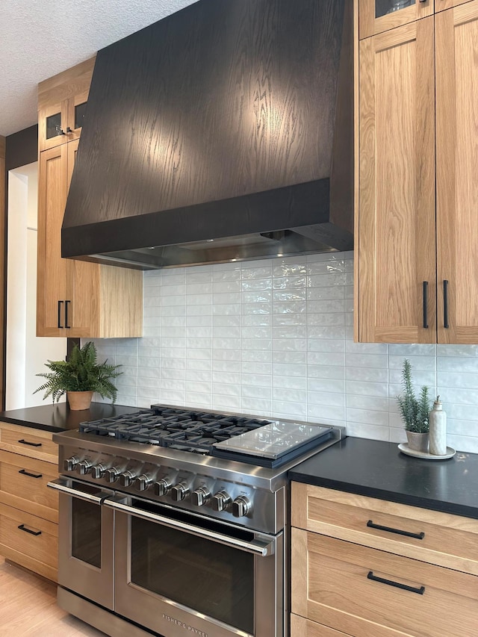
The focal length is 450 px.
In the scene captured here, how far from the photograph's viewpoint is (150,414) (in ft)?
8.06

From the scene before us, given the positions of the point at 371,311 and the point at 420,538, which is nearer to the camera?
the point at 420,538

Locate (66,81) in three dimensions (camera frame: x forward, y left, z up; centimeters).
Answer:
(265, 102, 141)

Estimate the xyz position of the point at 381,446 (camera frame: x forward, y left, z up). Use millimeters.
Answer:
(1889, -603, -545)

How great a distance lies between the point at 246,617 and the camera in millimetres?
1589

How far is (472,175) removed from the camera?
1.48 meters

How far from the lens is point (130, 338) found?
9.43 feet

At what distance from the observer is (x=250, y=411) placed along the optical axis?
92.7 inches

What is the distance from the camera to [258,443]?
1.76m

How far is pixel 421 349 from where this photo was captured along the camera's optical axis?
1879 millimetres

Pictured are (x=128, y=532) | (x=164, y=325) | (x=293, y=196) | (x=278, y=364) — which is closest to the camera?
(x=293, y=196)

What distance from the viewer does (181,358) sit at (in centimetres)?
264

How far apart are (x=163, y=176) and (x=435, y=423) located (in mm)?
1522

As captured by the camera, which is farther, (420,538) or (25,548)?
(25,548)

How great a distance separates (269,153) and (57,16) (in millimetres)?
1356

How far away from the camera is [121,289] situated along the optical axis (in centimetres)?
266

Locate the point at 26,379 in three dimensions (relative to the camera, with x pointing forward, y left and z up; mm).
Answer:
(4469, 2132, -615)

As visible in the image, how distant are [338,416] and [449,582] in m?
0.87

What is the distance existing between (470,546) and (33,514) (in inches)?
84.8

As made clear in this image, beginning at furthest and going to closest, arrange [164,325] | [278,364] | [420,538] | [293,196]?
[164,325] > [278,364] > [293,196] > [420,538]

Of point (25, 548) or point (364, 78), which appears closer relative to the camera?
point (364, 78)

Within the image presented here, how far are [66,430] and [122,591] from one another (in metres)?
0.78

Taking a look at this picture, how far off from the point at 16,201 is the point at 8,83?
1.08 metres
